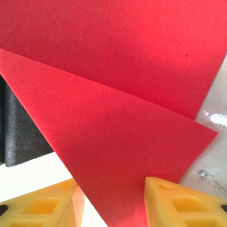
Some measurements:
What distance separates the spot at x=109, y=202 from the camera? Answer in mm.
about 91 mm

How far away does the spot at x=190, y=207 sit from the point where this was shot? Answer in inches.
about 2.8 in

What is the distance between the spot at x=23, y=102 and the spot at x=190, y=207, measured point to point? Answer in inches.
about 2.9 in

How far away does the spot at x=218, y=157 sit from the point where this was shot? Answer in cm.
about 8.6 cm

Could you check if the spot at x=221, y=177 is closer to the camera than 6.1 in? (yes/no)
yes

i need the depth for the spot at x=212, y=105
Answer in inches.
about 3.5 in

